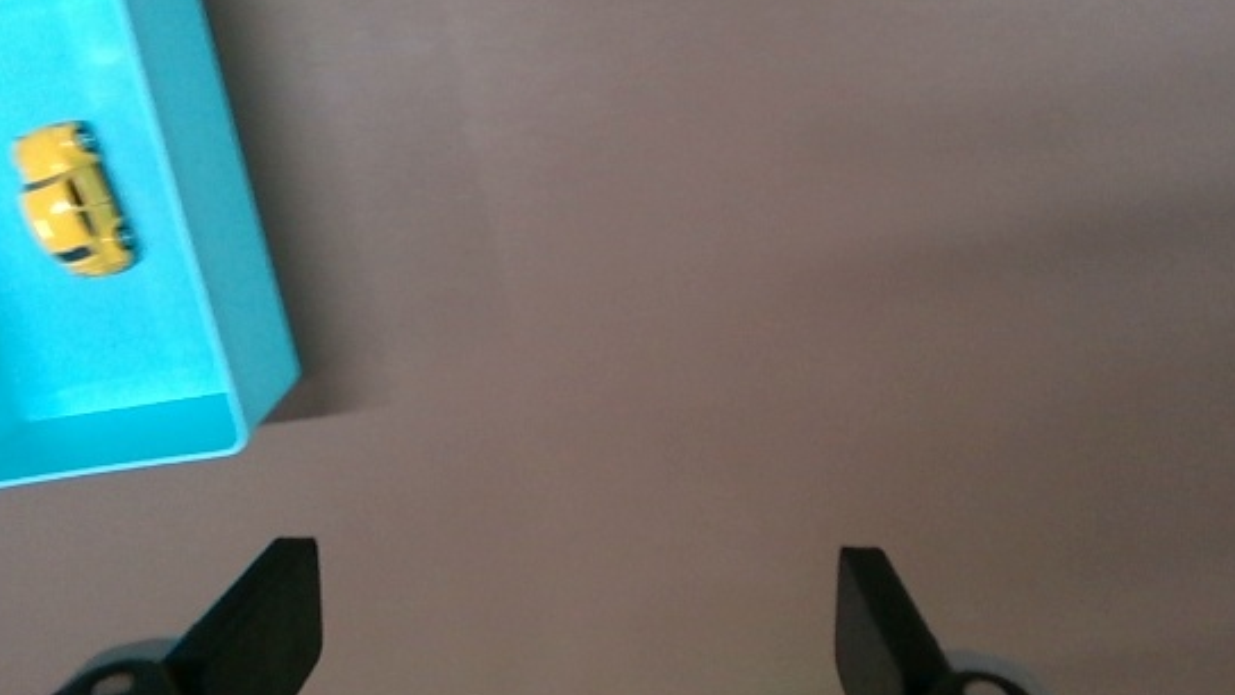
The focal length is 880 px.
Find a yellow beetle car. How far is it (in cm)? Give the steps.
Pixel: (71, 210)
Opposite edges: (41, 128), (99, 276)
Span in pixels = √((99 − 41)² + (276 − 128)²) = 159 px
True span ≈ 10.4 cm
Depth = focal length × true span / span in pixels = 880 × 10.4 / 159 = 57.6 cm
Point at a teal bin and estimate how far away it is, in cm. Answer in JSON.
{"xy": [46, 17], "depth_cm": 58.2}
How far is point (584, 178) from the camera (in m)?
0.582
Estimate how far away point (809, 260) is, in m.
0.585
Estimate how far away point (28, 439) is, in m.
0.614
